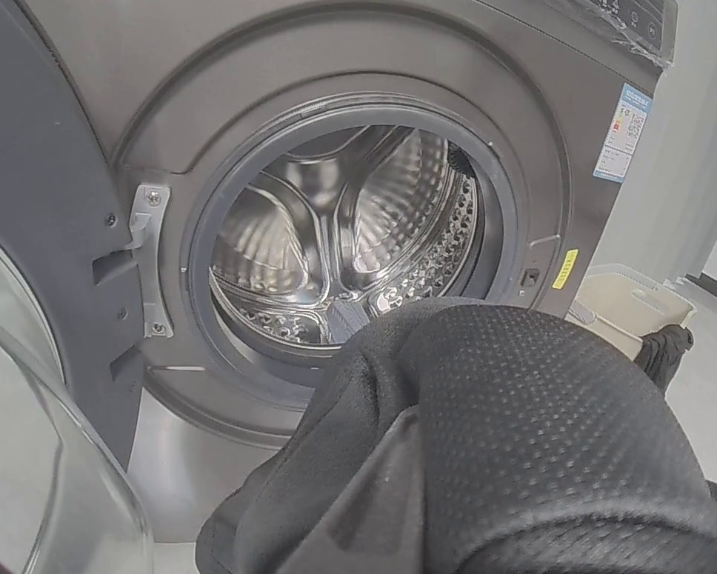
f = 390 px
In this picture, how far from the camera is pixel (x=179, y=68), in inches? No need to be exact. 9 in.
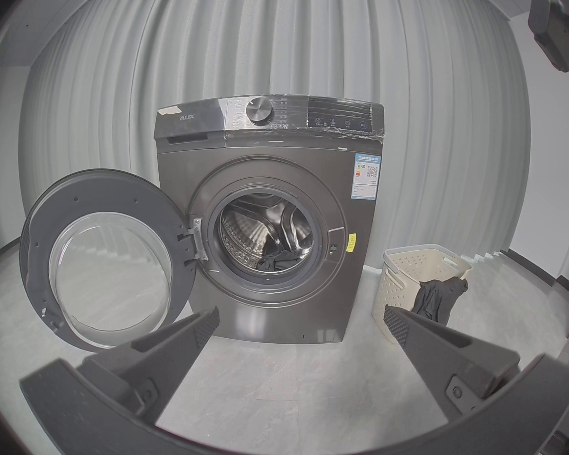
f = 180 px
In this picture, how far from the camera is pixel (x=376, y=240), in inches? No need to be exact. 42 in.
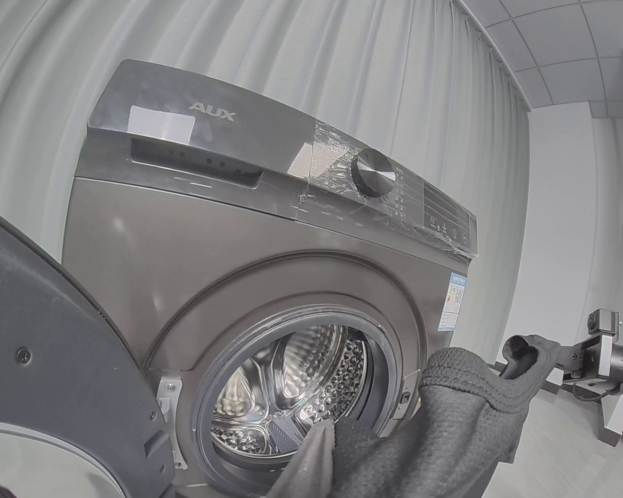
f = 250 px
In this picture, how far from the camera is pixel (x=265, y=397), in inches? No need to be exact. 22 in.
